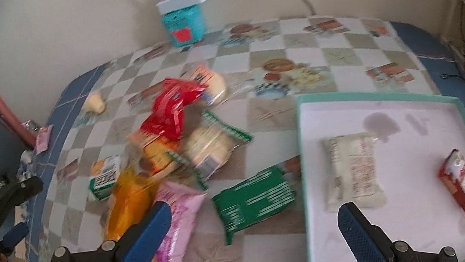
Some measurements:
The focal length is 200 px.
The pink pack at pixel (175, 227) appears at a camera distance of 17.0 cm.
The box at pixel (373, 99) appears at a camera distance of 22.7 cm.
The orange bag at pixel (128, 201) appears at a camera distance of 18.1 cm.
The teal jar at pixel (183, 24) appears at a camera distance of 36.1 cm.
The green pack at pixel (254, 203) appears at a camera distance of 17.9 cm.
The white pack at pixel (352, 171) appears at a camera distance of 18.2 cm.
